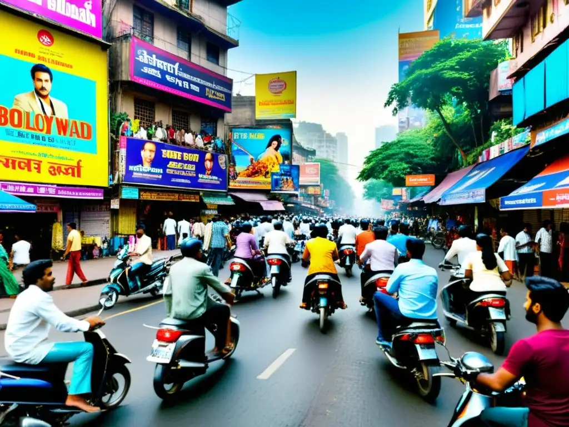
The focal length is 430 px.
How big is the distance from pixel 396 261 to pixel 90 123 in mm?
14872

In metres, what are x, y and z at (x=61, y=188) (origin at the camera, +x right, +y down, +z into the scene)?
(-8.30, -0.94, 15.95)

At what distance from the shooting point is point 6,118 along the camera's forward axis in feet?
47.9

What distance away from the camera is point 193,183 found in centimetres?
2431

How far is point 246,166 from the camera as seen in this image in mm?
33156

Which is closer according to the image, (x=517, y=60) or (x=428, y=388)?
(x=428, y=388)

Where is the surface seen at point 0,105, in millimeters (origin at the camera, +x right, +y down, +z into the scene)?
(-9591, -3635, 14453)

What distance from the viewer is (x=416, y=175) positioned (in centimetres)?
2973

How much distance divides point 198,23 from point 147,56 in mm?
5657

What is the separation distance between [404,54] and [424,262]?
38.3 m

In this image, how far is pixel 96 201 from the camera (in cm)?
1911

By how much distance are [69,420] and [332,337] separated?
149 inches

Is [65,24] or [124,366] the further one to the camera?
[65,24]

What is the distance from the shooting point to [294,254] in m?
16.7

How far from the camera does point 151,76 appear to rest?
69.8 ft

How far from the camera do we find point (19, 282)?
39.5 feet

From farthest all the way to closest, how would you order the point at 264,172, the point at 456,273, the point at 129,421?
the point at 264,172, the point at 456,273, the point at 129,421

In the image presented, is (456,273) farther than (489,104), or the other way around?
(489,104)

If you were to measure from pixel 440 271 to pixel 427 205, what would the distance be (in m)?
29.5

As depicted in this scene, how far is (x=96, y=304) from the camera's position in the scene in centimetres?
916

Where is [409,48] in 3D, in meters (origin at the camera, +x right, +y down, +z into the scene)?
(14.04, -18.55, 48.12)

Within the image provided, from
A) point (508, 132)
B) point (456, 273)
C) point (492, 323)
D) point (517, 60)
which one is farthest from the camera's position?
point (508, 132)

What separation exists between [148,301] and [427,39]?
46.6 m
